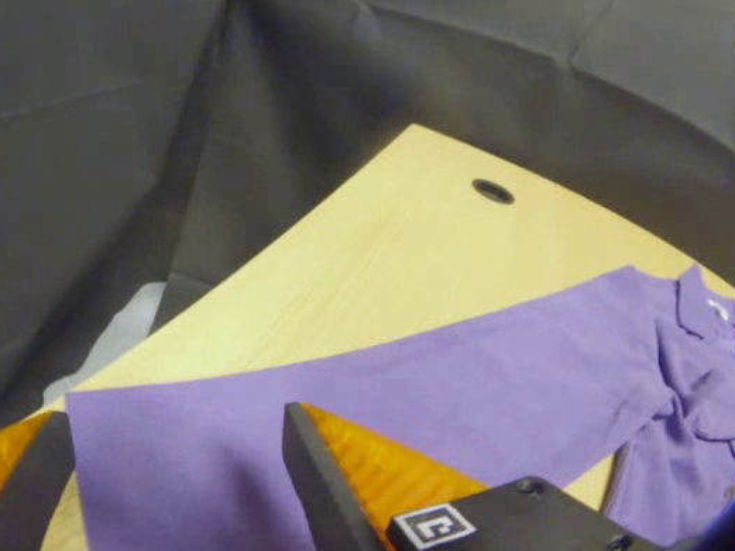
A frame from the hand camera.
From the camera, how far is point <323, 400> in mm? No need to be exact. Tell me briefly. Looks like 244mm.
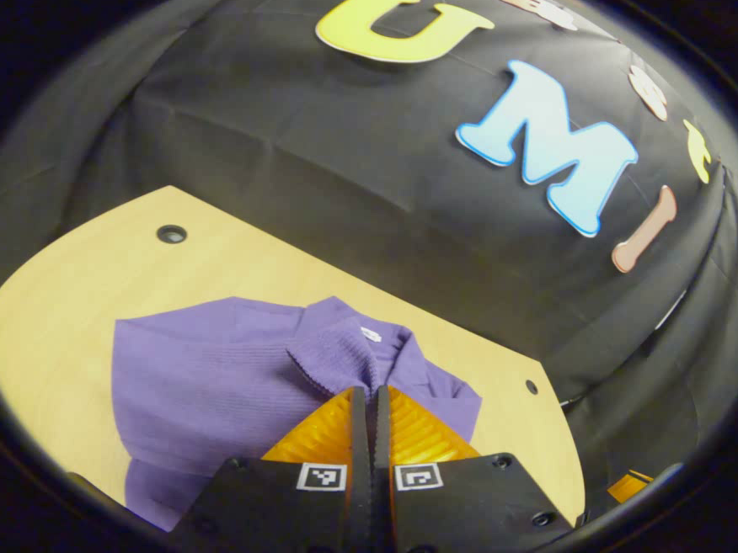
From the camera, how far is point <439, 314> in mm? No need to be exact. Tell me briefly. Looks like 649mm.
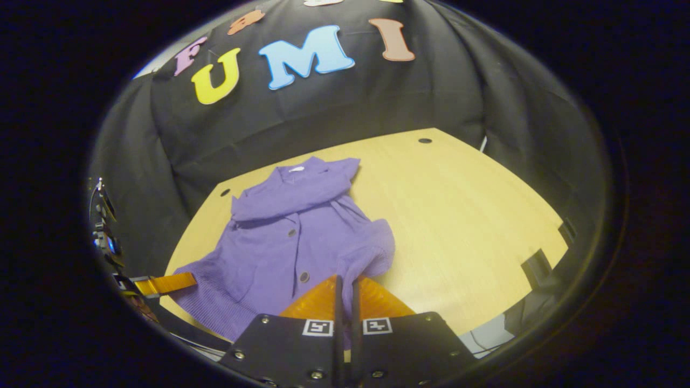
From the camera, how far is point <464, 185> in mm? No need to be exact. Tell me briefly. Looks like 339mm.
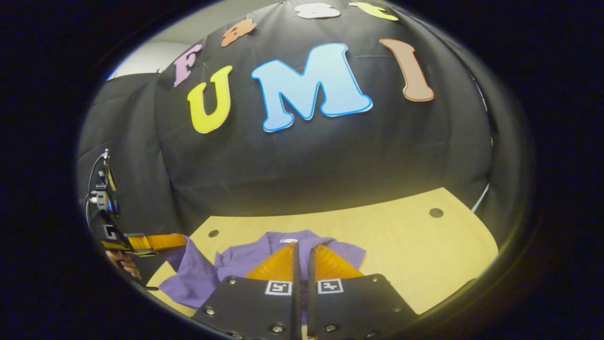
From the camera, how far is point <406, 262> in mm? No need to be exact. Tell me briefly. Looks like 226mm.
